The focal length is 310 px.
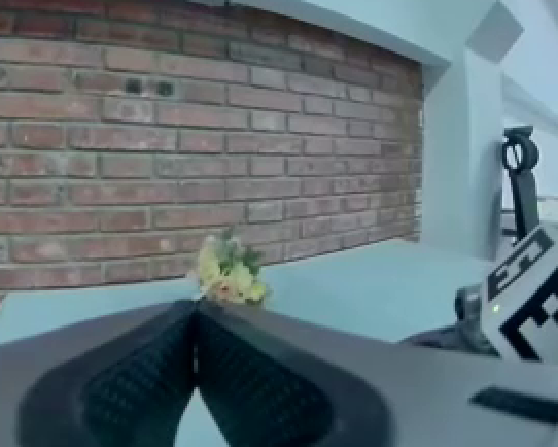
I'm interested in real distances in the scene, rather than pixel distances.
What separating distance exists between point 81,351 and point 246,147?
28.29 inches

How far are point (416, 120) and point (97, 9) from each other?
1175 mm

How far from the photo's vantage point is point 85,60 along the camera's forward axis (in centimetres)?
48.3

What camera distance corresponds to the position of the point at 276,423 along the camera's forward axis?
0.080 m

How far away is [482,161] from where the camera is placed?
3.830ft

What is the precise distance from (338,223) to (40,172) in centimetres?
83.2

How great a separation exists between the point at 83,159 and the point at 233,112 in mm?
371

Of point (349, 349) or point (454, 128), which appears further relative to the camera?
point (454, 128)

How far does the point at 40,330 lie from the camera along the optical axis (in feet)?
1.379

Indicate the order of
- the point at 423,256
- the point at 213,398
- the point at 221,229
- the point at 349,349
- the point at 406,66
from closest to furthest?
the point at 349,349 → the point at 213,398 → the point at 221,229 → the point at 423,256 → the point at 406,66

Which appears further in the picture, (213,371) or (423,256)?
(423,256)

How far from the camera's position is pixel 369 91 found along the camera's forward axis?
99.6 centimetres

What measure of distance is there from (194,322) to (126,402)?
0.040 m

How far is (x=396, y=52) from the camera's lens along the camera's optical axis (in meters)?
0.978

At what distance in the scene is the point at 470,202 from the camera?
45.06 inches

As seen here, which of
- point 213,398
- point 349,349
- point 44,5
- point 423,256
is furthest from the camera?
point 423,256

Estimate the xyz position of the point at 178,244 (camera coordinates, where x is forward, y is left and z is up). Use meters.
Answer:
(0.697, 0.228, -0.053)

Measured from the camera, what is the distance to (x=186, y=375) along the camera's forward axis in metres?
0.110

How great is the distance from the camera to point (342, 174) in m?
0.975

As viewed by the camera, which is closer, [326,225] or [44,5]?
[44,5]

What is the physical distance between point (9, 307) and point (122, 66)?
1.776 feet

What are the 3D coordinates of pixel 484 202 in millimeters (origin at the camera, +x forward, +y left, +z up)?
(1219, -833, 49)

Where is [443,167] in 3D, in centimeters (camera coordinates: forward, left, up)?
(120.0, -65.2, 19.2)
